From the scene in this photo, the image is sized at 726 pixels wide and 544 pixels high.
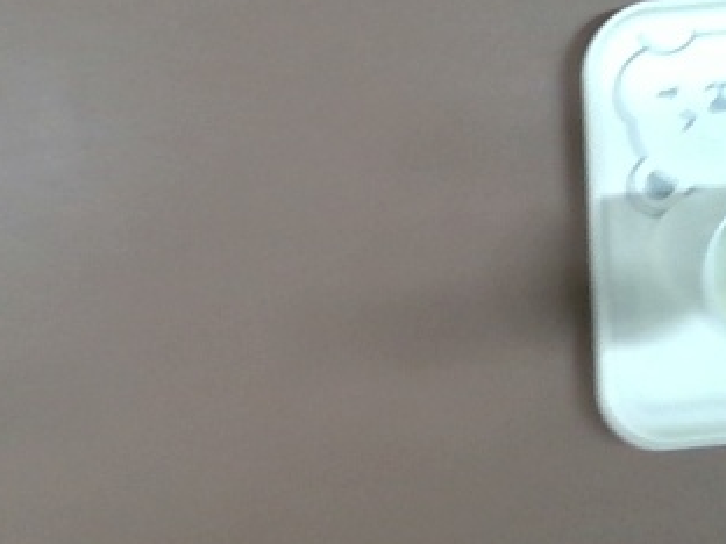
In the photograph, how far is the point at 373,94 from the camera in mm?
449

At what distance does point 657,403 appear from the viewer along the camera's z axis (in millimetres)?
476

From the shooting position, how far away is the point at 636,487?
1.600ft

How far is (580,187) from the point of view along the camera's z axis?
463 millimetres

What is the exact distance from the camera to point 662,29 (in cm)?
45.1

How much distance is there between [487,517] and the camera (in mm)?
484

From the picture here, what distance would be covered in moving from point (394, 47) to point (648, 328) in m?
0.19

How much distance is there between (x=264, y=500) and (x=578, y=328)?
0.19m

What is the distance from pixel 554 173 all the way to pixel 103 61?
0.23m

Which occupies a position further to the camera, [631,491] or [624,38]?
[631,491]

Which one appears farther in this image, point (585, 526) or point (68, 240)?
point (585, 526)

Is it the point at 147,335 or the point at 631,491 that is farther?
the point at 631,491

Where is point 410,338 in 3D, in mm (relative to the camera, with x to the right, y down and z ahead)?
(23, 34, 468)

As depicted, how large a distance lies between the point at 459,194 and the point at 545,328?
0.271 feet

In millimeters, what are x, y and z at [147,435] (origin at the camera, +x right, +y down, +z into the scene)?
(-113, 86, 464)

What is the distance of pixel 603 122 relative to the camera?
1.495ft

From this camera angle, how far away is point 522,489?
0.48 meters

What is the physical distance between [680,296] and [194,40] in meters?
0.28

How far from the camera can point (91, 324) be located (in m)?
0.45

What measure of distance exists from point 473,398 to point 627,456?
87mm

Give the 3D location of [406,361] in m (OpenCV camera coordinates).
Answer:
(0.021, 0.046, 0.469)
